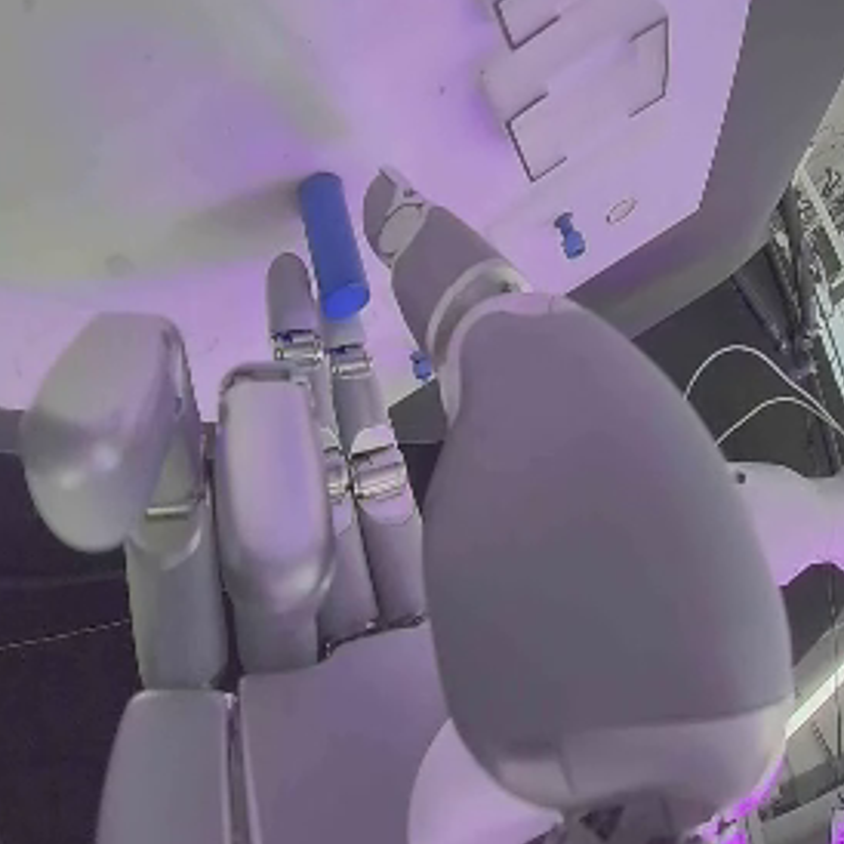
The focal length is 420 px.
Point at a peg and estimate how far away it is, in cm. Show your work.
Location: (331, 244)
Opposite edges: (317, 172), (349, 320)
Apparent size = √((349 - 317)² + (320 - 172)²) = 151 px
Actual size ≈ 4.7 cm
Depth = focal length × actual size / apparent size = 420 × 4.7 / 151 = 13.1 cm
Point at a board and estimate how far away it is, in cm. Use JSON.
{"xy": [130, 44], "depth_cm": 7.5}
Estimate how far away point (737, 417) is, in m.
0.683
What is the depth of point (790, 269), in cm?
64.3
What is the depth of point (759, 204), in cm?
38.9
